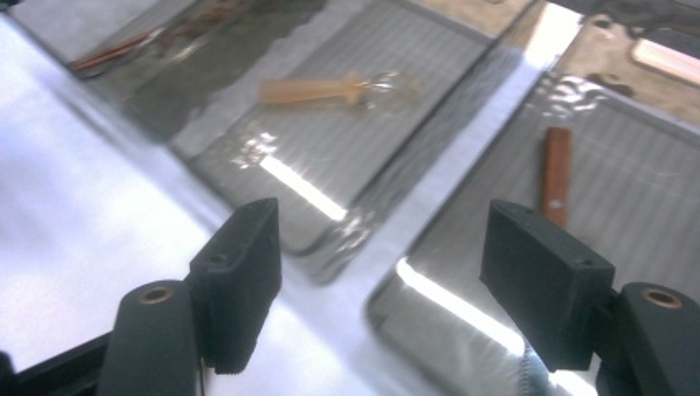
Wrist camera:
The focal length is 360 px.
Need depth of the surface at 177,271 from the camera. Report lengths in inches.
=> 9.7 in
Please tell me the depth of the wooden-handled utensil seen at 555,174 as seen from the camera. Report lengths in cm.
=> 24.1 cm
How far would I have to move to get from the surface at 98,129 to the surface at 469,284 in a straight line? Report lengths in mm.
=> 321 mm
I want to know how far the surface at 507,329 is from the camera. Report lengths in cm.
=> 21.3 cm
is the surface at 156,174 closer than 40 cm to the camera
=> yes
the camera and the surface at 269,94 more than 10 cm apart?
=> yes
